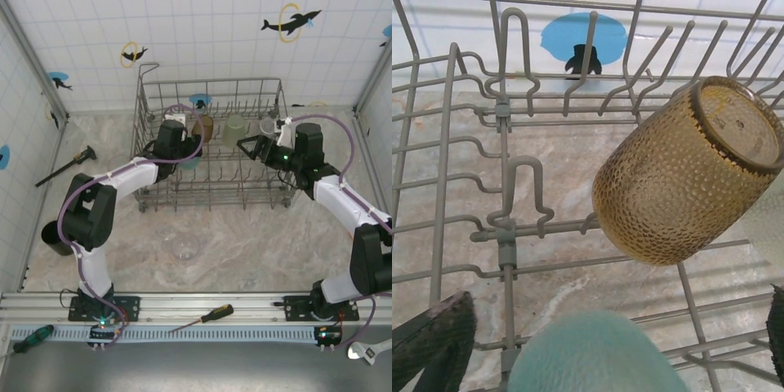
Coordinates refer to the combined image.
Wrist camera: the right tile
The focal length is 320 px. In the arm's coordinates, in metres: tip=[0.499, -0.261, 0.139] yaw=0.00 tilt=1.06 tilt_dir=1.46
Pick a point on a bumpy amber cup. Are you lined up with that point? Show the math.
Bumpy amber cup: at (684, 175)
Going straight down, the gripper lands at: (580, 357)
Gap right in the image: about 0.026 m
Gap up in the image: about 0.052 m
Image right, in the arm's axes = (cos(yaw), sin(yaw)) = (cos(0.00), sin(0.00)) = (1.000, 0.000)
Image up, in the arm's axes = (-sin(yaw), cos(yaw)) = (0.000, 1.000)
Move = gap right * image right + gap up * image up = 0.026 * (1.000, 0.000) + 0.052 * (0.000, 1.000) = (0.026, 0.052) m
Goal = tip + move = (0.499, -0.261) + (0.026, 0.052) = (0.525, -0.209) m
Distance to move = sqrt(0.026^2 + 0.052^2) = 0.058 m
Lined up (within 0.02 m)? 0.058 >= 0.02, so no
